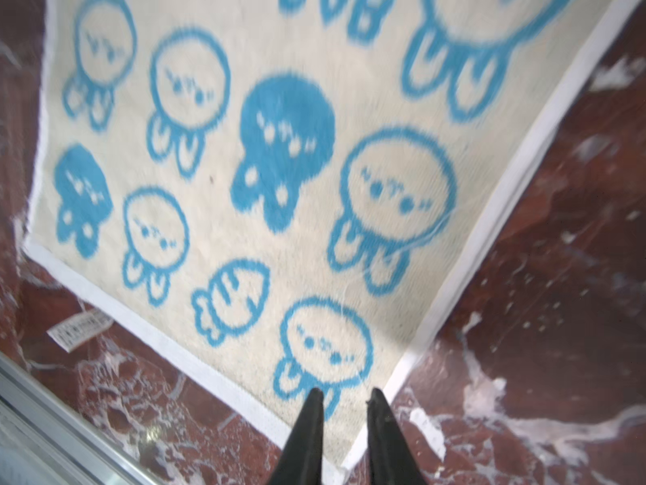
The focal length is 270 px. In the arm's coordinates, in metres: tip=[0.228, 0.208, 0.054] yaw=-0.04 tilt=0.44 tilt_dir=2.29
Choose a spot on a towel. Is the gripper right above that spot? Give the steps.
Towel: pixel (258, 168)
Spot straight below the gripper: (366, 340)
Error right in the image ≈ -0.055 m
Error up in the image ≈ 0.079 m
Image right, in the arm's axes = (cos(yaw), sin(yaw)) = (cos(-0.04), sin(-0.04)) = (0.999, -0.040)
Image up, in the arm's axes = (-sin(yaw), cos(yaw)) = (0.040, 0.999)
Move = error right × image right + error up × image up = -0.055 × (0.999, -0.040) + 0.079 × (0.040, 0.999) = (-0.052, 0.081) m
Goal = tip + move = (0.228, 0.208) + (-0.052, 0.081) = (0.176, 0.289) m
Distance to move = √((-0.052)² + 0.081²) = 0.096 m
Lined up (within 0.02 m)? 0.096 ≥ 0.02, so no
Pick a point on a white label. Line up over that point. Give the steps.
White label: pixel (80, 330)
Spot straight below the gripper: (366, 340)
Error right in the image ≈ -0.181 m
Error up in the image ≈ -0.012 m (measured in the arm's xy plane; from this camera angle, the point appears above the landing spot)
Image right, in the arm's axes = (cos(yaw), sin(yaw)) = (cos(-0.04), sin(-0.04)) = (0.999, -0.040)
Image up, in the arm's axes = (-sin(yaw), cos(yaw)) = (0.040, 0.999)
Move = error right × image right + error up × image up = -0.181 × (0.999, -0.040) + (-0.012) × (0.040, 0.999) = (-0.181, -0.005) m
Goal = tip + move = (0.228, 0.208) + (-0.181, -0.005) = (0.047, 0.203) m
Distance to move = √((-0.181)² + (-0.005)²) = 0.181 m
Lined up before the move (within 0.02 m)? 0.181 ≥ 0.02, so no
